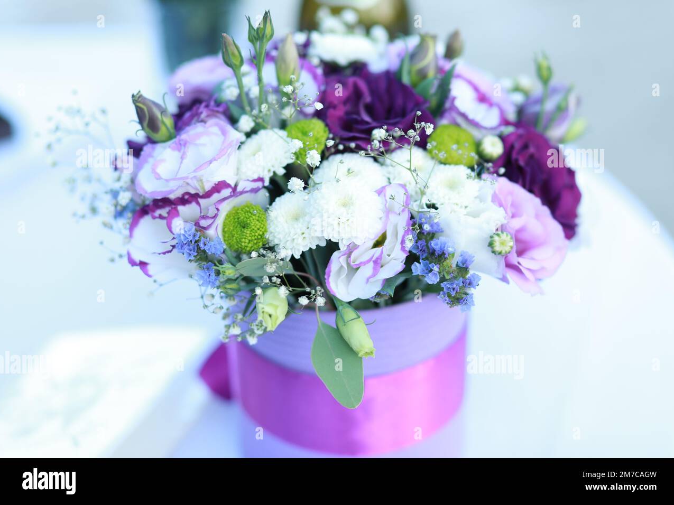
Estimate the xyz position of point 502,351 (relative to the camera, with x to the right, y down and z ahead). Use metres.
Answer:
(0.21, 0.12, 0.81)

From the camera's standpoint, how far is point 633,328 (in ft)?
2.70

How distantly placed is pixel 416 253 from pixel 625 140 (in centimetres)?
218

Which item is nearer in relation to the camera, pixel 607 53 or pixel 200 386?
pixel 200 386

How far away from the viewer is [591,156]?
1.74 metres

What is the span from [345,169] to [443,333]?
190 mm

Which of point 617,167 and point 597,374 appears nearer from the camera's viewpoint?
point 597,374

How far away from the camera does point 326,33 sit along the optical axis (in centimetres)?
78

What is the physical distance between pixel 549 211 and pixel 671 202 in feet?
6.03

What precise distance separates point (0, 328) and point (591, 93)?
2.29 meters

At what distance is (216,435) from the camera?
73 cm

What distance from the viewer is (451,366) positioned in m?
0.63

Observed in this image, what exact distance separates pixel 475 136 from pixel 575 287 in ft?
1.34

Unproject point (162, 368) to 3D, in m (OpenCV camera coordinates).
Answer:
(-0.21, 0.14, 0.80)

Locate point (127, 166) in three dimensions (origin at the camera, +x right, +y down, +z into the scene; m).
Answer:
(-0.18, -0.07, 0.55)

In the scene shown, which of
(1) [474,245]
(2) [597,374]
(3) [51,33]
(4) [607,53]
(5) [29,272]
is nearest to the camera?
(1) [474,245]

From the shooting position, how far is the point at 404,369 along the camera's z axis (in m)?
0.58

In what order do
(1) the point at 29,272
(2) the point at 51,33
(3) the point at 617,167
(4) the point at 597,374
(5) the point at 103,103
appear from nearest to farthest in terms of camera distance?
(4) the point at 597,374 → (1) the point at 29,272 → (5) the point at 103,103 → (2) the point at 51,33 → (3) the point at 617,167

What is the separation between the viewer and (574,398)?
0.75m

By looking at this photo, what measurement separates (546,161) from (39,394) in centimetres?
62

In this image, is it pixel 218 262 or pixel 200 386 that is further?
pixel 200 386

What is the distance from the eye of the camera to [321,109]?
0.56m

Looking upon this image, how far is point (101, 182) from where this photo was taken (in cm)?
61
